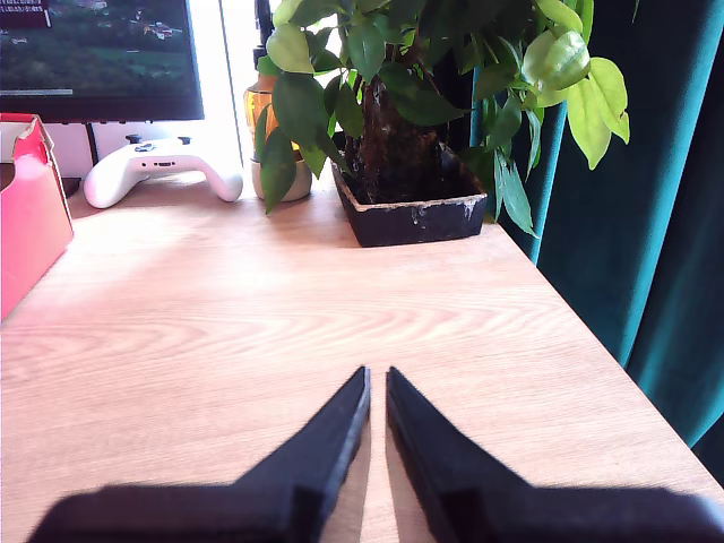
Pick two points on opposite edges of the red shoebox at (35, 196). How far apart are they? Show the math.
True span ≈ 12.9 cm
Opposite edges: (35, 115), (37, 281)
Apparent span = √((37 - 35)² + (281 - 115)²) = 166 px
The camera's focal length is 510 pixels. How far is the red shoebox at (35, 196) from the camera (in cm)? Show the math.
Depth = focal length × true span / apparent span = 510 × 12.9 / 166 = 39.6 cm
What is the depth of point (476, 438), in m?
0.278
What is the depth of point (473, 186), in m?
0.475
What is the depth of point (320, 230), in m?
0.488
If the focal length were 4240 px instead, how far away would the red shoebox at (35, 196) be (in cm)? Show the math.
Depth = focal length × true span / apparent span = 4240 × 12.9 / 166 = 329.5 cm
